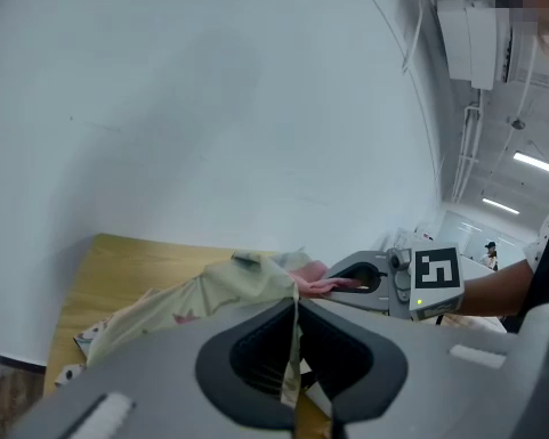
point [425, 250] depth estimate ... 16.6 cm.
point [237, 248] depth from viewpoint ... 57.9 cm.
range to point [214, 133] ... 41.2 cm.
farther one between point [429, 176] and point [401, 185] ... Point [429, 176].
which farther point [451, 253] vs point [328, 120] ... Point [328, 120].
